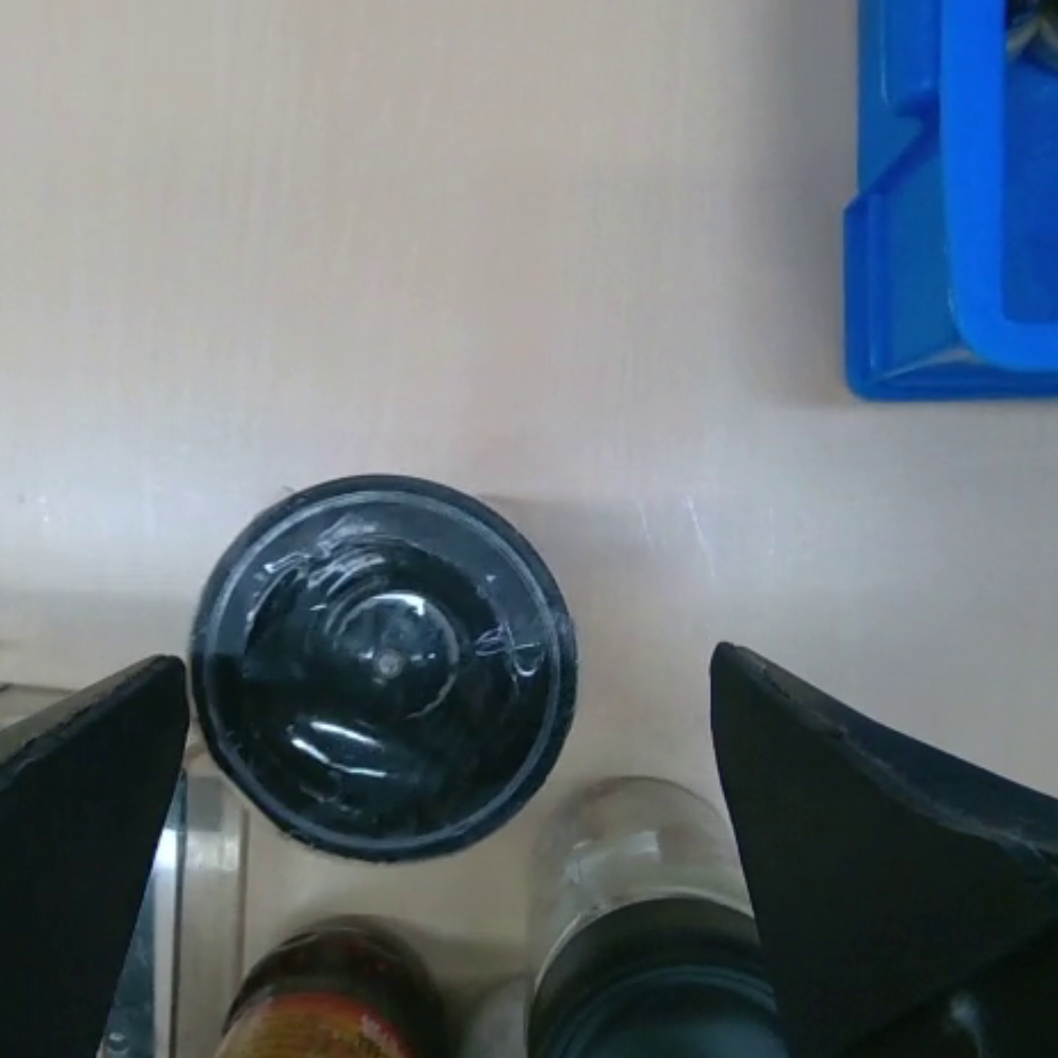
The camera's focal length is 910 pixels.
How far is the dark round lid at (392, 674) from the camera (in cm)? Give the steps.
Physical span ≈ 6.1 cm
Endpoints: (247, 529), (522, 804)
Span in pixels = sqrt((522 - 247)^2 + (804 - 529)^2) = 389 px
Distance from the camera = focal length * physical span / span in pixels = 910 * 6.1 / 389 = 14.3 cm
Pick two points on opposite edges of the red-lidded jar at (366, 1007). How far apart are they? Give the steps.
Physical span ≈ 6.1 cm
Endpoints: (231, 1007), (442, 1007)
Span in pixels = 442 - 231 = 211 px
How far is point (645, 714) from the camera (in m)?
0.271
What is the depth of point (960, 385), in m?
0.244
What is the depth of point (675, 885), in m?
0.188
